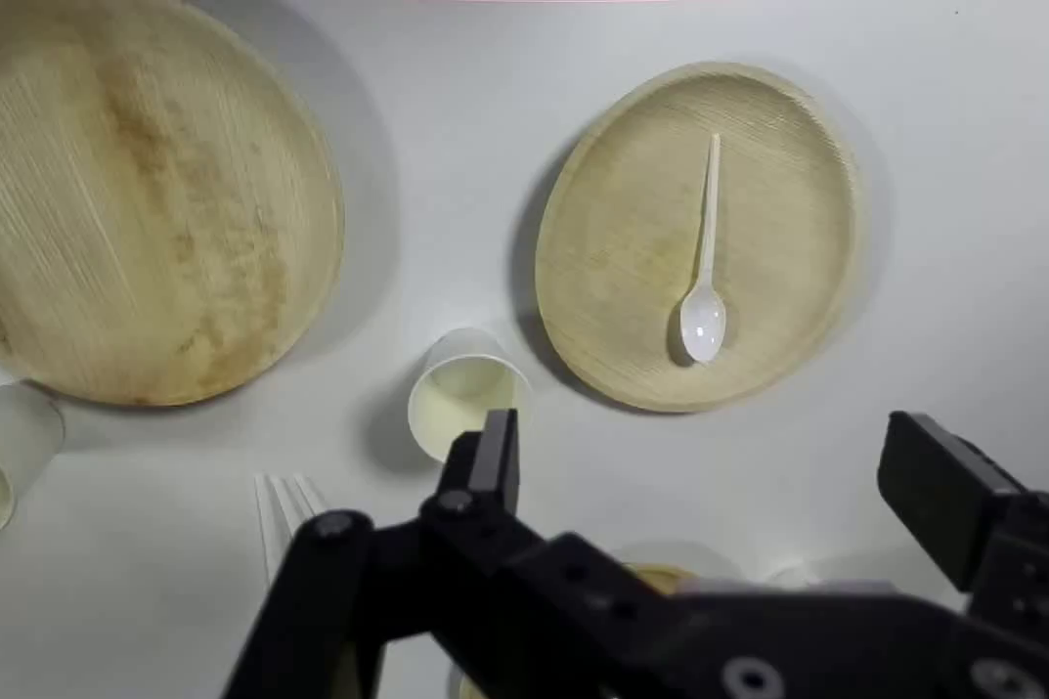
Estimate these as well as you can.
How wide must the gripper open to fit around the pale tan plate? Tell me briefly.
=> Around 0.244 meters, I'd say.
Give the depth of the pale tan plate relative to the camera. Tell me briefly.
=> About 0.480 meters from the camera.
